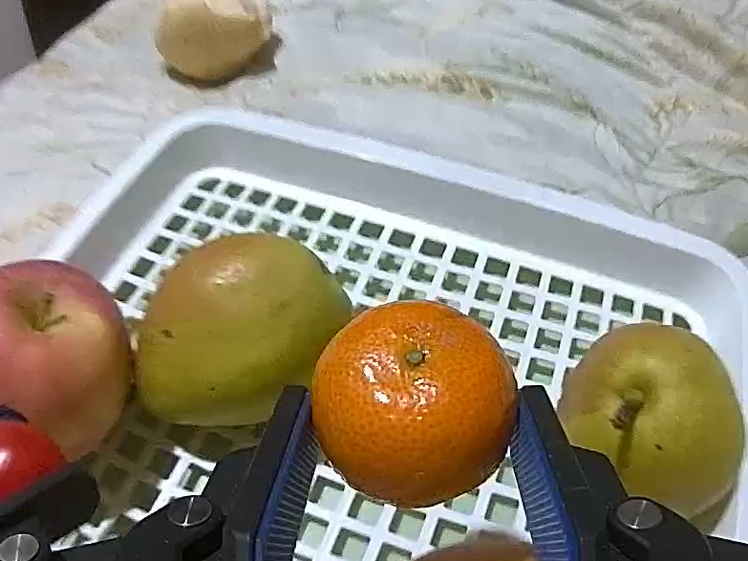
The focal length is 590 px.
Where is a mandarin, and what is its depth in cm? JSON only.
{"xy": [414, 390], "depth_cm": 10.2}
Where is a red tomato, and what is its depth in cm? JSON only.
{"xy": [10, 455], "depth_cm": 12.1}
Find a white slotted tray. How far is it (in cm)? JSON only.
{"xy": [552, 269], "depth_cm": 27.0}
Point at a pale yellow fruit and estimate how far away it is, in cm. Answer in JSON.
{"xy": [239, 321], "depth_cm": 17.8}
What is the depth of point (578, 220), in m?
0.263
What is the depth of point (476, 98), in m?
0.374
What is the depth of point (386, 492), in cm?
10.4
